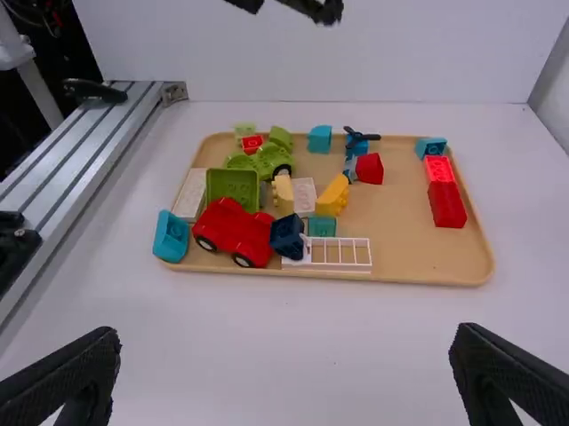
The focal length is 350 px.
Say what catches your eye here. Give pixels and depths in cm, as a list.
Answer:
- red car [233,232]: 38.1 cm
- pale yellow block [283,193]: 42.6 cm
- curved yellow block [332,195]: 42.2 cm

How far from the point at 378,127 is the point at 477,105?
0.20 meters

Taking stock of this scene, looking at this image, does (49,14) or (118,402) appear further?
(49,14)

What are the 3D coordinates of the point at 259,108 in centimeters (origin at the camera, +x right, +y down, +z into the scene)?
(-4.9, -20.0, 64.3)

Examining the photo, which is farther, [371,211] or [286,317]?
[371,211]

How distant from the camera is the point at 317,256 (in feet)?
1.25

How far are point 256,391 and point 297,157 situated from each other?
33.5 cm

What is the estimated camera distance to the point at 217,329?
0.34 metres

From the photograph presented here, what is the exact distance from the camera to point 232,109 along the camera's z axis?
25.35 inches

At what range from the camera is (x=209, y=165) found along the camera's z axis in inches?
20.65

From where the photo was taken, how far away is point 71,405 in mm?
81

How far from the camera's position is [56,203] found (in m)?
0.43

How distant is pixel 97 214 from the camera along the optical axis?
1.515 ft

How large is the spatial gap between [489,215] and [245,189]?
30.7 cm

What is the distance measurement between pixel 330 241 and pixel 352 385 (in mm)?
150

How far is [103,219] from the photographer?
1.492ft

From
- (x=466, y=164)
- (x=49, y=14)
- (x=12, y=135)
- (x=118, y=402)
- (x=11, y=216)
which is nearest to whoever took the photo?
(x=118, y=402)

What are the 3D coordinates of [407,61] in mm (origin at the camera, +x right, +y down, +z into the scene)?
(206, -264, 586)
